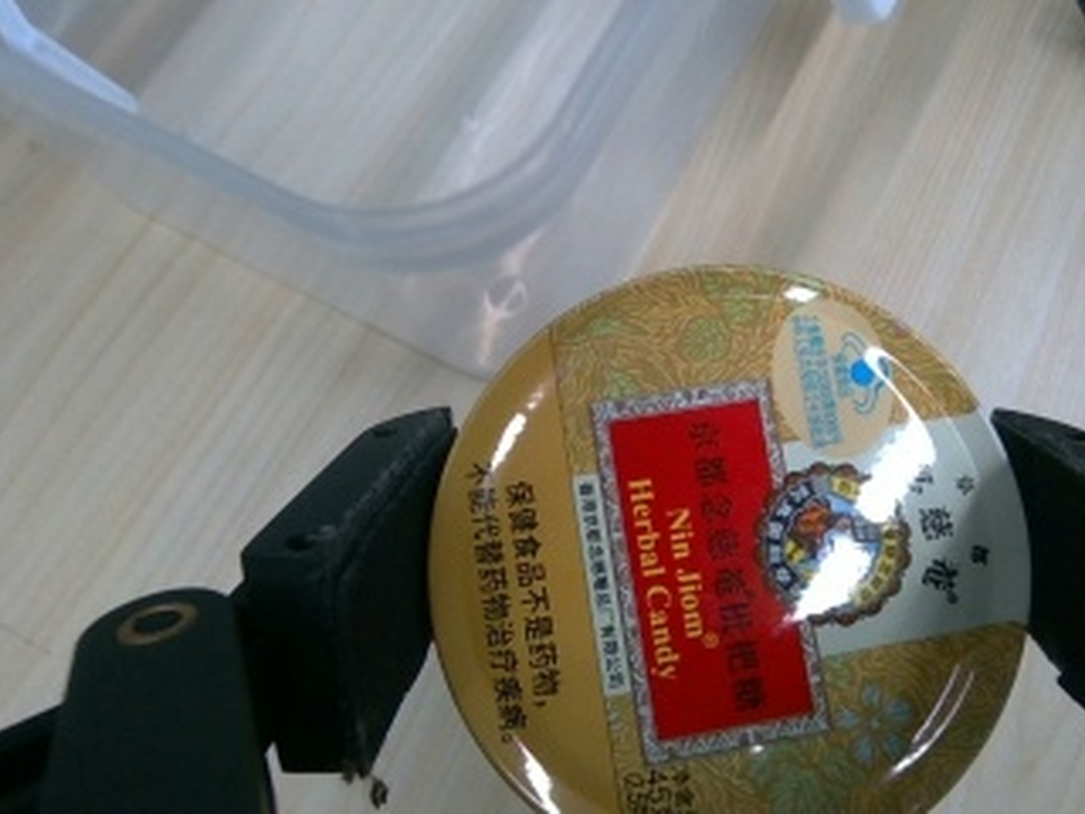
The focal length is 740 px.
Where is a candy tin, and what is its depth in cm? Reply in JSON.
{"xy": [730, 551], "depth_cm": 7.9}
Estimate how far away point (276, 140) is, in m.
0.239
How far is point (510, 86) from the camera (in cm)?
24.4
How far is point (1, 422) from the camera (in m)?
0.215
